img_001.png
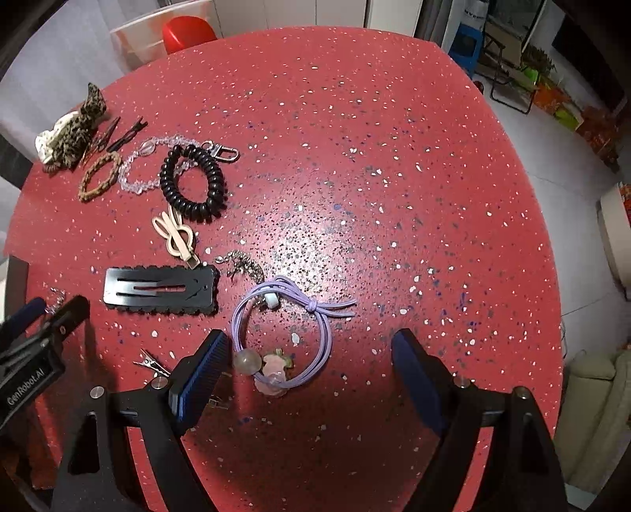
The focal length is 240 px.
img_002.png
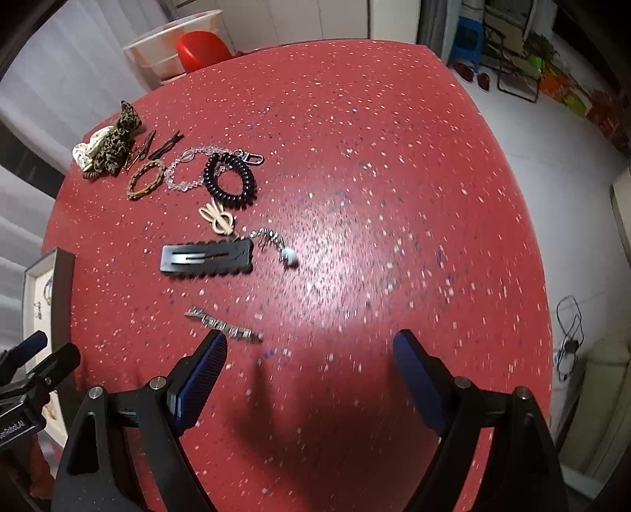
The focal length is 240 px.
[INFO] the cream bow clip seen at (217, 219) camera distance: 7.3 inches
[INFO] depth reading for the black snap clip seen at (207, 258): 7.0 inches
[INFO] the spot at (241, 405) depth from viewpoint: 6.0 inches
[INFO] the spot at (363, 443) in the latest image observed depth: 5.3 inches
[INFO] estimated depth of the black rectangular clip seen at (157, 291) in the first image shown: 4.7 inches
